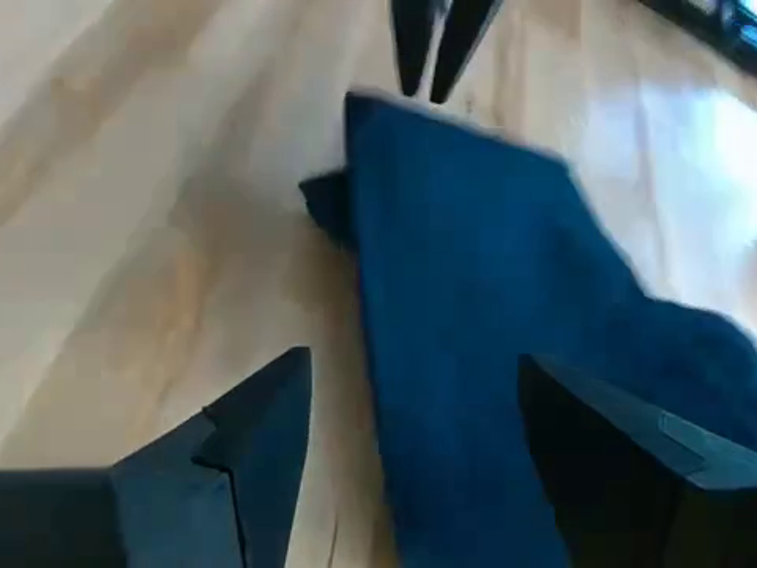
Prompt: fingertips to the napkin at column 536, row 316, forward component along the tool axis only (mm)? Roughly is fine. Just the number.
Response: 74

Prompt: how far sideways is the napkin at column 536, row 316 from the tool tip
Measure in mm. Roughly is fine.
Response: 47 to the right

